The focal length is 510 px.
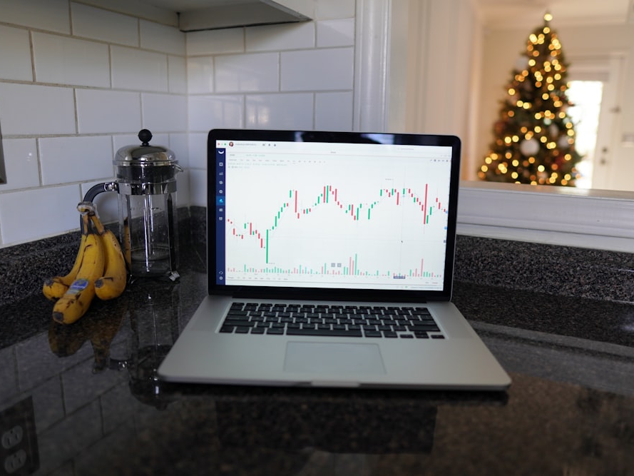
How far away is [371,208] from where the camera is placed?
76cm

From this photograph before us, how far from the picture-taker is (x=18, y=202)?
826mm

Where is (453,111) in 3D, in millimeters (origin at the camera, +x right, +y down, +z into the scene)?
(740, -683, 2778)

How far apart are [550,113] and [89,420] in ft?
12.1

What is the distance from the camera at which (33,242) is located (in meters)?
0.85

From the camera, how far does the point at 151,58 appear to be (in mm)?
1050

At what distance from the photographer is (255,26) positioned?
41.4 inches

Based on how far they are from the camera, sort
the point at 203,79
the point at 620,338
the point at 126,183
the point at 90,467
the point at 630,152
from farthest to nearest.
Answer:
the point at 630,152, the point at 203,79, the point at 126,183, the point at 620,338, the point at 90,467

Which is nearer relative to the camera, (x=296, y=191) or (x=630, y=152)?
(x=296, y=191)

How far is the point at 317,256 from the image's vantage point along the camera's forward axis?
0.76 metres

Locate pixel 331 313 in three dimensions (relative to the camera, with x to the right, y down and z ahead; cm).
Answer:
(2, 11, 72)

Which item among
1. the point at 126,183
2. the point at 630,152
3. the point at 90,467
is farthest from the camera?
the point at 630,152

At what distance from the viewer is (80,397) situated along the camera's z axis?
0.54 m

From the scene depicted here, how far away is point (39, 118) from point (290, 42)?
1.60 feet

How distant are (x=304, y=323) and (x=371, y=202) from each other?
0.68 ft

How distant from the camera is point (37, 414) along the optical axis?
0.51m

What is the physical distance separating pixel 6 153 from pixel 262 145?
41 cm

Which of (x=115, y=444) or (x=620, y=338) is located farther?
(x=620, y=338)

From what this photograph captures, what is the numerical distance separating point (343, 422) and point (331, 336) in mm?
159

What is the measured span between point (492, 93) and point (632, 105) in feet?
4.08

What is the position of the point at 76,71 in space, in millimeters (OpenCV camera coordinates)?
(-421, -291, 895)

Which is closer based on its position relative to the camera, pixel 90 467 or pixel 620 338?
pixel 90 467

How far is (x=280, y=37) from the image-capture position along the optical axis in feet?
3.40
